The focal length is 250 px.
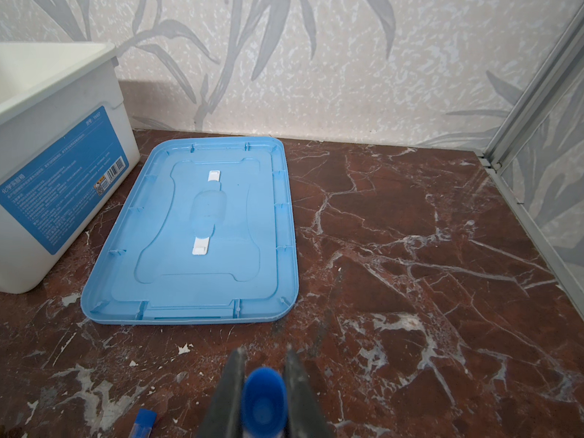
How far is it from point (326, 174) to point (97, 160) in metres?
0.357

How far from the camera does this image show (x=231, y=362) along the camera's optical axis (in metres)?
0.084

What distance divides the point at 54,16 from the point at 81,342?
0.566 metres

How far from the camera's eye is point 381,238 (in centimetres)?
35.2

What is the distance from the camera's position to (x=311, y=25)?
419 mm

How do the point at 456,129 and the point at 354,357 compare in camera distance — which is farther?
the point at 456,129

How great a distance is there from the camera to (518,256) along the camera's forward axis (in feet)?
1.145

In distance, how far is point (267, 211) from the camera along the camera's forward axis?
362mm

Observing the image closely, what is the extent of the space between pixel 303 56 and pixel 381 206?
0.284 metres

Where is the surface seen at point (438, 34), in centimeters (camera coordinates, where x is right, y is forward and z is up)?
(22.5, 42.3, 27.1)

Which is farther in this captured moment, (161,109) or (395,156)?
(161,109)

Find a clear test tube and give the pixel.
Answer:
(263,402)

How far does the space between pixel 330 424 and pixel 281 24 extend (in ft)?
1.691

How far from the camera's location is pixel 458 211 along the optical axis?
39.6 cm

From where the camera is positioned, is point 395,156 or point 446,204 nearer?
point 446,204

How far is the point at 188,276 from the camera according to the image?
0.285 metres

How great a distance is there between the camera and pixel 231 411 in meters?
0.064

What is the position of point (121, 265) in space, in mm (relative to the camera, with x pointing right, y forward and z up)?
(-216, 285, -55)
